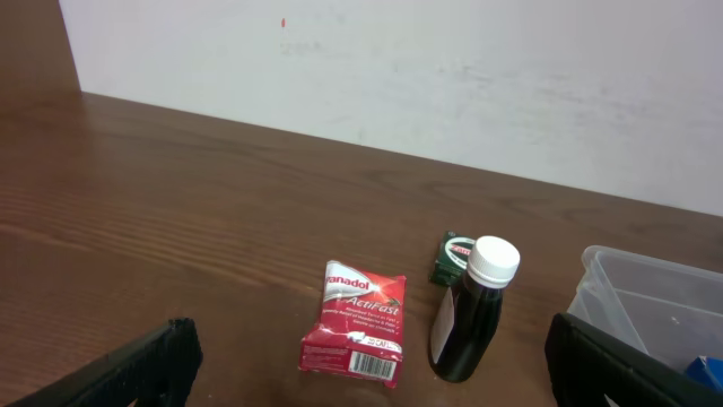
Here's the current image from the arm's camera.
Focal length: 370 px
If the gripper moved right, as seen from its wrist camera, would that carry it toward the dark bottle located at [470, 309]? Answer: yes
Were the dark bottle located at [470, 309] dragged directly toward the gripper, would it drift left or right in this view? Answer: left
